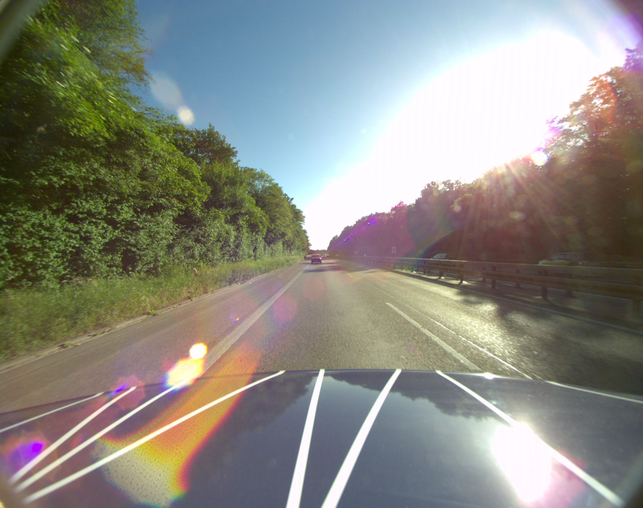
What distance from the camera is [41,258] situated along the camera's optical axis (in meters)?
6.55

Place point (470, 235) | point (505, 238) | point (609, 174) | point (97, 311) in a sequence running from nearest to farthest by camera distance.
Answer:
point (97, 311), point (609, 174), point (505, 238), point (470, 235)

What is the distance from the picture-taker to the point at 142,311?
6.15 metres

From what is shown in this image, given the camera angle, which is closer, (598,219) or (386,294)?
(386,294)

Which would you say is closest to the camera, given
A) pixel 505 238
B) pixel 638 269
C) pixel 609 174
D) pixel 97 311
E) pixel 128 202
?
pixel 97 311

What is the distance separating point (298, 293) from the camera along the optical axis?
974 centimetres

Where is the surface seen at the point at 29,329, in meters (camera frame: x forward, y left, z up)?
(3.97, 5.15, -1.28)

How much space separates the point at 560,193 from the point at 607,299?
23891 mm

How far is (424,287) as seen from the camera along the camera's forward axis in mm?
10190

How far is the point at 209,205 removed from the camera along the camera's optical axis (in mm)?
16324

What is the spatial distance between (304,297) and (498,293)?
24.5 feet

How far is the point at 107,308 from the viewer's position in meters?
5.39

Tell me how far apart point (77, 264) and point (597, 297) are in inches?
585

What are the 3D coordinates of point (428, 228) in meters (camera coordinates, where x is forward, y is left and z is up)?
(45.45, -21.17, 5.69)

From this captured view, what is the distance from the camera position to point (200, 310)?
285 inches

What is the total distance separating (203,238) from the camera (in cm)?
1484

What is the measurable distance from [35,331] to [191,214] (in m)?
11.2

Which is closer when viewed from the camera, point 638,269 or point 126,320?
point 126,320

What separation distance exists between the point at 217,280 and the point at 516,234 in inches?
1327

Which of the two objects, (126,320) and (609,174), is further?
(609,174)

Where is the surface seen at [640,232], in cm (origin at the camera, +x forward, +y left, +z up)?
(1659, -2337, 175)

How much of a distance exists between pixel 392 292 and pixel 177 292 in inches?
321

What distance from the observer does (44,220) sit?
679cm
